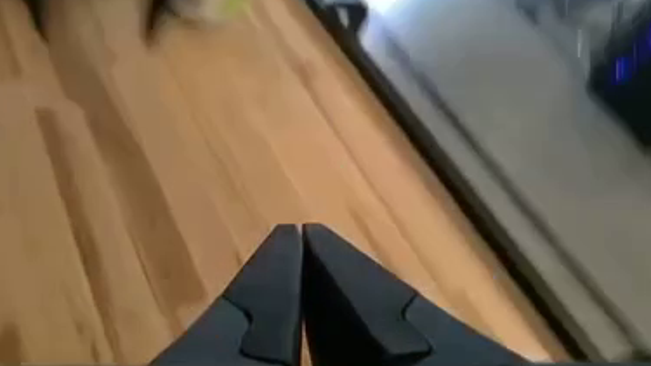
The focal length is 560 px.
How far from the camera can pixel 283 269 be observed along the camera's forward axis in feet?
0.27

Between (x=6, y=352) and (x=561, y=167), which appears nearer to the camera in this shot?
(x=6, y=352)

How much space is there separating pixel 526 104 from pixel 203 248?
8.049 feet

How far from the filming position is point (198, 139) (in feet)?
1.83

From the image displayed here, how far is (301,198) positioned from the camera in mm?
566

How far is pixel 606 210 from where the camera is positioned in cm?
240.7

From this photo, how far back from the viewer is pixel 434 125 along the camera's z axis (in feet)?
7.48

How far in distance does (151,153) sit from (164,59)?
0.460 ft

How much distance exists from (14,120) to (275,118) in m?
0.27

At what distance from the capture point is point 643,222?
245.0cm

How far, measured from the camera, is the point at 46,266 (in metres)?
0.41

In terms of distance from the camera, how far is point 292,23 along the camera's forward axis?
75.4 cm

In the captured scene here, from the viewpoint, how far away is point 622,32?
2957mm

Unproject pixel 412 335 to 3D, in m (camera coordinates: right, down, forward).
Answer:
(0.009, 0.017, 0.066)

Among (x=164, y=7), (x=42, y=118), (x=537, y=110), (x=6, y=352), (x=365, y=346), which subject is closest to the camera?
(x=365, y=346)

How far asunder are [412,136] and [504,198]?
5.218 feet

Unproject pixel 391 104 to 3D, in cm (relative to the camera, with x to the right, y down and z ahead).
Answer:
(8.0, -9.8, 71.1)

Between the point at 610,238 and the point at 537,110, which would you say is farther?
the point at 537,110

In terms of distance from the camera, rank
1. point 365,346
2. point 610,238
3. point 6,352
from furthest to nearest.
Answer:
point 610,238 > point 6,352 > point 365,346

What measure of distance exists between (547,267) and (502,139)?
606 millimetres

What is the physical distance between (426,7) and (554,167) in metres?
1.02

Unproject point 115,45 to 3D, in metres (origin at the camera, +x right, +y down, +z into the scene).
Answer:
(-0.232, -0.151, 0.588)

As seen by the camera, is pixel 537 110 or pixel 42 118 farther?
pixel 537 110
